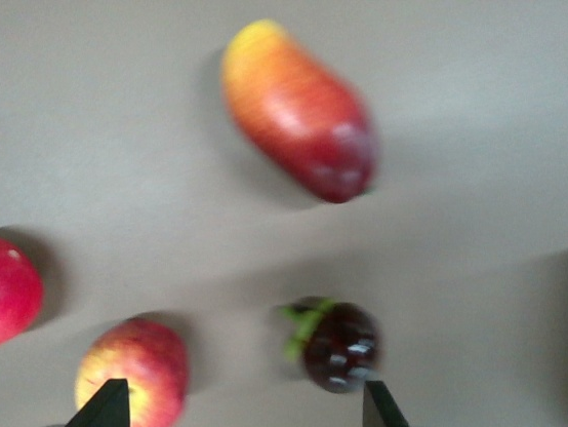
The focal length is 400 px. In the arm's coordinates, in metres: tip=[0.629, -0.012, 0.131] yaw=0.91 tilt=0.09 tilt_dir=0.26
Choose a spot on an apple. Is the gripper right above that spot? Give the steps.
Apple: pixel (140, 351)
Where the gripper would land: (243, 307)
Gap right in the picture ≈ -0.064 m
Gap up in the picture ≈ -0.009 m
Picture right, in the arm's axes = (cos(yaw), sin(yaw)) = (cos(0.91), sin(0.91)) = (0.614, 0.790)
Picture up, in the arm's axes = (-sin(yaw), cos(yaw)) = (-0.790, 0.614)
Move = gap right * picture right + gap up * picture up = -0.064 * (0.614, 0.790) + (-0.009) * (-0.790, 0.614) = (-0.032, -0.056) m
New position = tip + move = (0.629, -0.012) + (-0.032, -0.056) = (0.597, -0.068) m
Length of the move = sqrt((-0.032)^2 + (-0.056)^2) = 0.064 m
Lined up (within 0.02 m)? 0.064 >= 0.02, so no
